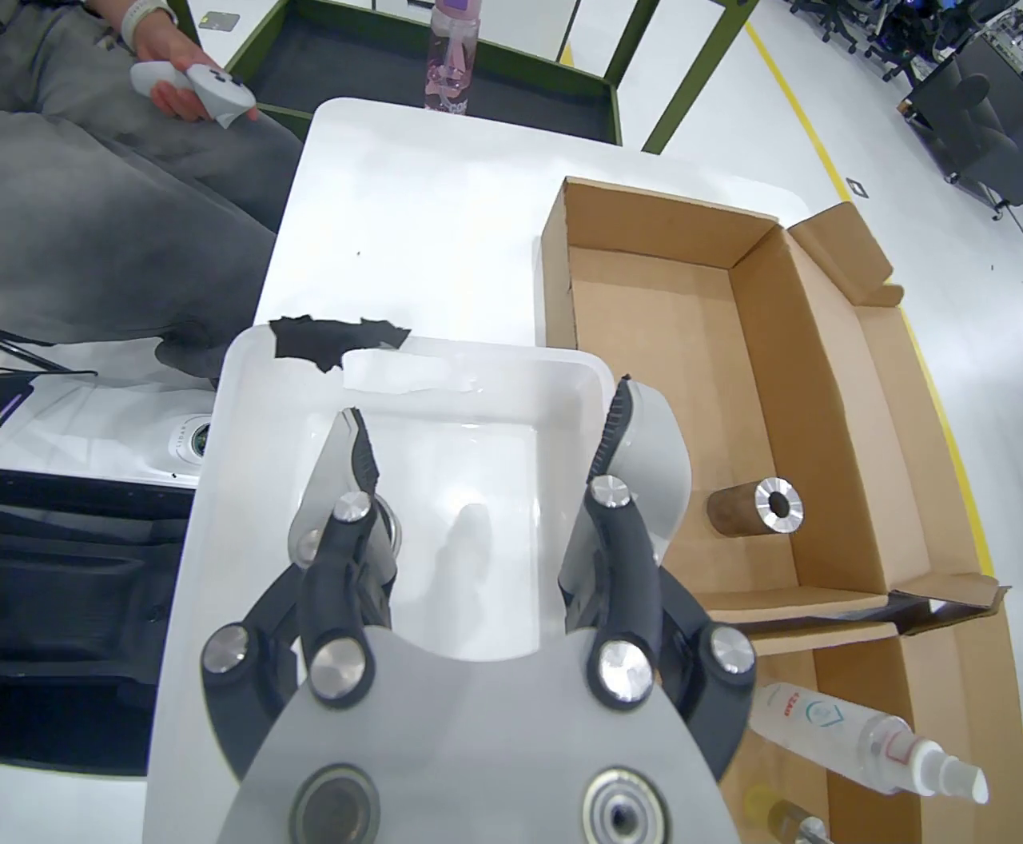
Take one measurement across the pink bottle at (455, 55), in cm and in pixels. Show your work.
Real size: about 7.4 cm
Opposite edges: (428, 53), (475, 57)
Size in the image = sqrt((475 - 428)^2 + (57 - 53)^2) = 47 px
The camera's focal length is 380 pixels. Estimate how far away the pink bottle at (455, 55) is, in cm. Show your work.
Distance = focal length * real size / size in the image = 380 * 7.4 / 47 = 59.8 cm
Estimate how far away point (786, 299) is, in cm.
32.3
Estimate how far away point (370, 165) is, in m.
0.356
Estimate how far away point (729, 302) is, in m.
0.374
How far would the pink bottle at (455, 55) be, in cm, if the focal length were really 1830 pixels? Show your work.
Distance = focal length * real size / size in the image = 1830 * 7.4 / 47 = 288.1 cm
